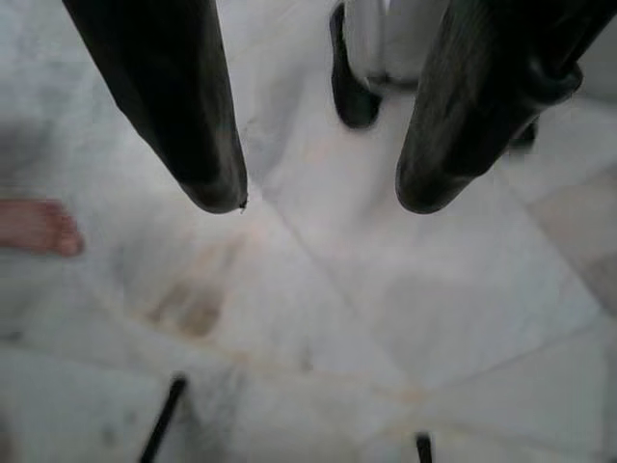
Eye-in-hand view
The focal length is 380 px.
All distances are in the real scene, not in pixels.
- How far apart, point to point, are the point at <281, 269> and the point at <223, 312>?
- 4.7 in
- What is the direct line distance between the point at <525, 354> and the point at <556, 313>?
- 3.4 in
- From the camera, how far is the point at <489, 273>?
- 24.7 in
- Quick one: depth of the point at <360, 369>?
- 25.1 in
